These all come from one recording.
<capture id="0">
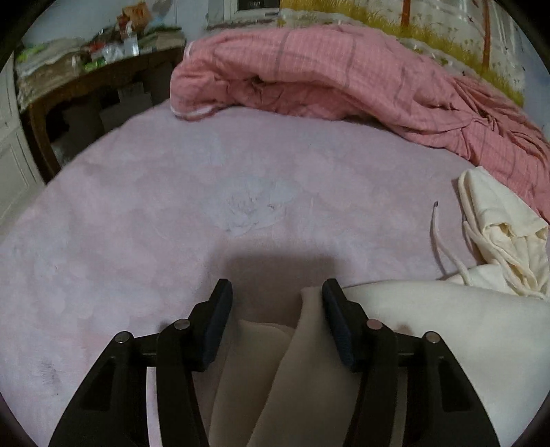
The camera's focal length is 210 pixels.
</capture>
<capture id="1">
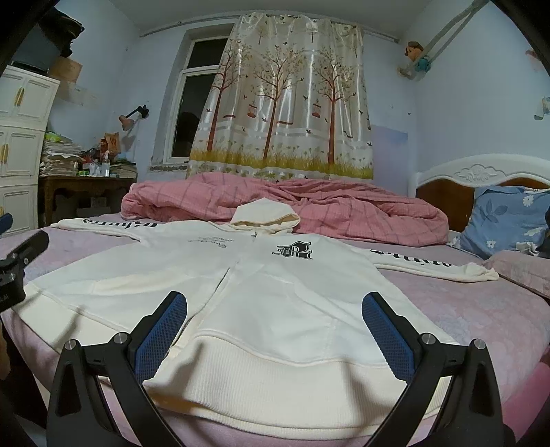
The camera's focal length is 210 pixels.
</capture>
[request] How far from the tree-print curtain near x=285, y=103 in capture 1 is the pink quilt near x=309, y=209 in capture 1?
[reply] approx 951mm
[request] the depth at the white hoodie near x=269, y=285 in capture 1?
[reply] 287mm, roughly.
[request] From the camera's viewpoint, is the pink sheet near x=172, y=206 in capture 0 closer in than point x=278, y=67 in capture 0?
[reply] Yes
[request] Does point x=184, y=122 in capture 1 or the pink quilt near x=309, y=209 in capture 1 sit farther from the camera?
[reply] Point x=184, y=122 in capture 1, by depth.
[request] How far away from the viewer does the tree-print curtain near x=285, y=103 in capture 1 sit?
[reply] Roughly 1323mm.
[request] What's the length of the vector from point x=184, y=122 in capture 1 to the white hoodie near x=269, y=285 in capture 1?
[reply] Close to 1898mm.
